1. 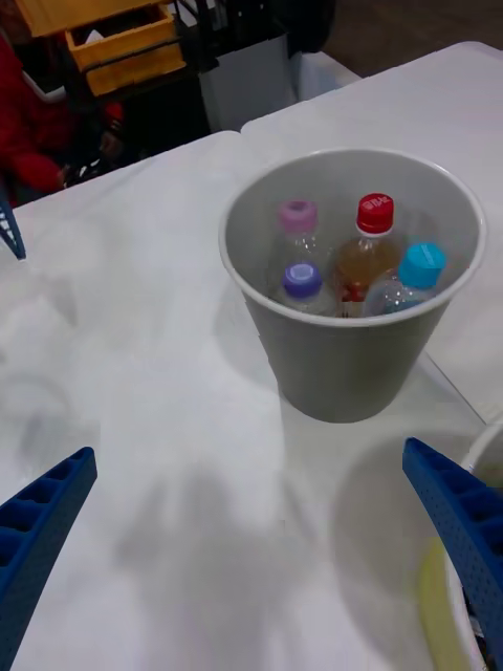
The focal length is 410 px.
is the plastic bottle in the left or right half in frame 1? Right
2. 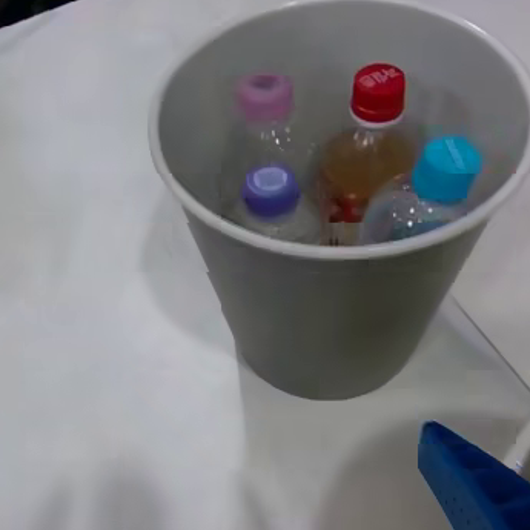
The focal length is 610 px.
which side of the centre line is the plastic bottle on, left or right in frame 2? Right
